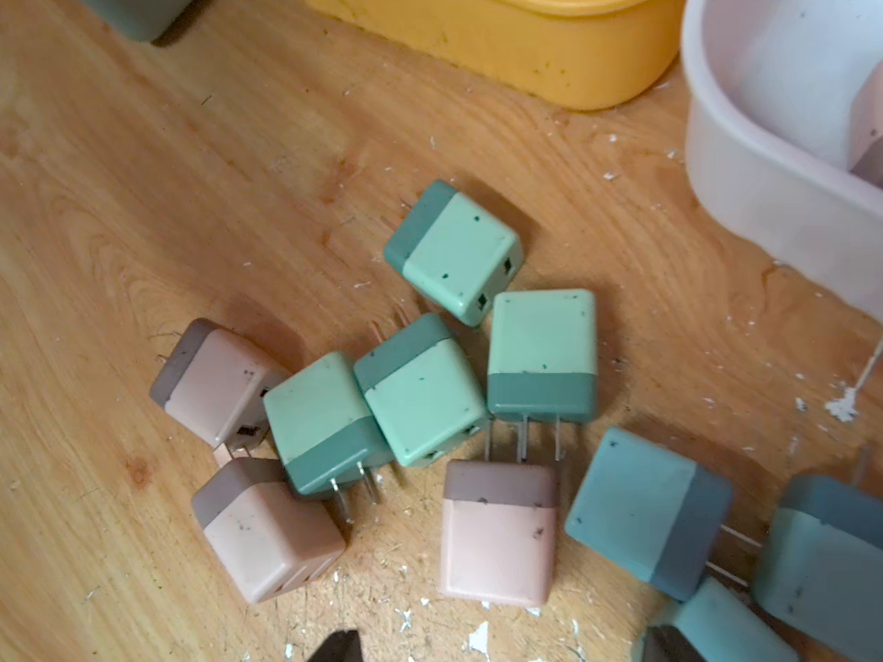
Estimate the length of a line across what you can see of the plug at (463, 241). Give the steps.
Actual size ≈ 4.1 cm
Edge pixels: (425, 295), (486, 210)
Size in the image = sqrt((486 - 425)^2 + (295 - 210)^2) = 105 px
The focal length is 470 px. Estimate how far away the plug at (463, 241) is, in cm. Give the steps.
Distance from the camera = focal length * actual size / size in the image = 470 * 4.1 / 105 = 18.4 cm
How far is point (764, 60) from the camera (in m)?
0.20
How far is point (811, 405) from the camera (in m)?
0.18
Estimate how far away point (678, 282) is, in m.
0.20
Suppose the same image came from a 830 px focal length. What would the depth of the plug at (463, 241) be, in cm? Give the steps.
Distance from the camera = focal length * actual size / size in the image = 830 * 4.1 / 105 = 32.4 cm
